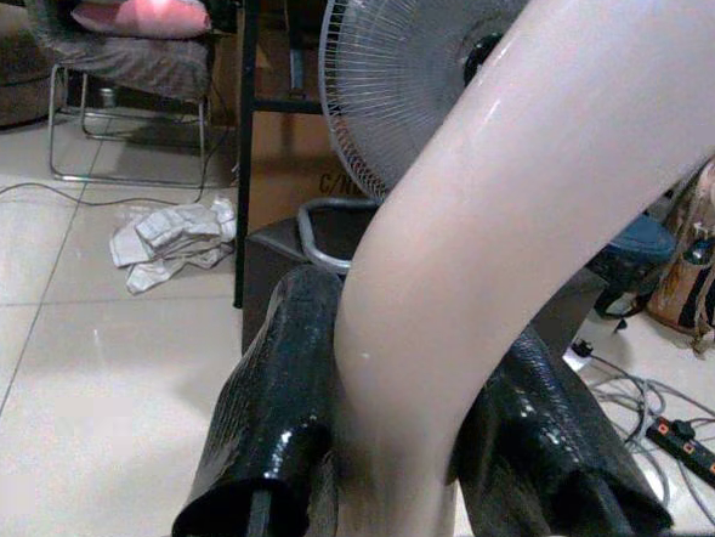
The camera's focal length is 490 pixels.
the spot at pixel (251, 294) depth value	880 millimeters.
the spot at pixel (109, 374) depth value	906 millimeters.
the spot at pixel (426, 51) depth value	624 millimeters.
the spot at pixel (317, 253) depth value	760 millimeters.
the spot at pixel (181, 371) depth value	937 millimeters.
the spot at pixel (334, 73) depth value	618 millimeters.
